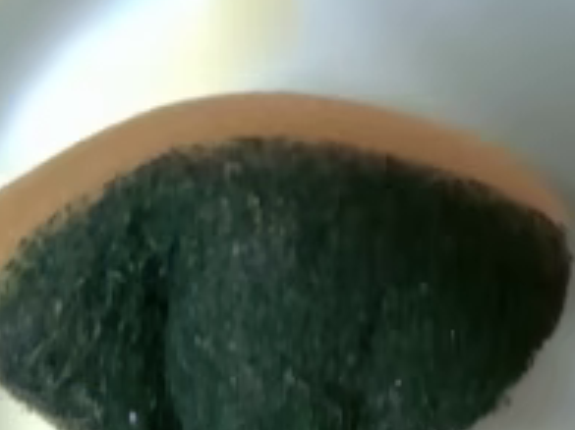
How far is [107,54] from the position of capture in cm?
14.8

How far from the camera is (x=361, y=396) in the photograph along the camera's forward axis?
8.8cm

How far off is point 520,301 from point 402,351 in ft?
0.045

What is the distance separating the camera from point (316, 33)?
0.501 feet

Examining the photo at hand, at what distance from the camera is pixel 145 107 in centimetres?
15.0

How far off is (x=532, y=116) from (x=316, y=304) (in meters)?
0.086

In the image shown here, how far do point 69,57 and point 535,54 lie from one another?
3.00 inches

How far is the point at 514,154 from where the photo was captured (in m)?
0.161

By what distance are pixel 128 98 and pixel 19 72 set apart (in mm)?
17

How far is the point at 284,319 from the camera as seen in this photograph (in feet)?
0.286

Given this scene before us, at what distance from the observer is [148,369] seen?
0.089m

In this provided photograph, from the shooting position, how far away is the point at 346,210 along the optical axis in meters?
0.089

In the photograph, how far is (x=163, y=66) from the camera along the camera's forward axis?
15.0cm

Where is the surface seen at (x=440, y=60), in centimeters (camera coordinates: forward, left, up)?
(15.7, -2.5, 2.6)

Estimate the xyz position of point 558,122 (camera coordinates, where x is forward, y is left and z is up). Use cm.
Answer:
(16.1, -4.6, 1.6)

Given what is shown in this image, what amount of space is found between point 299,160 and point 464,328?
0.022 m

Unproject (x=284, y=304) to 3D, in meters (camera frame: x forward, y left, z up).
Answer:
(0.087, 0.000, -0.008)
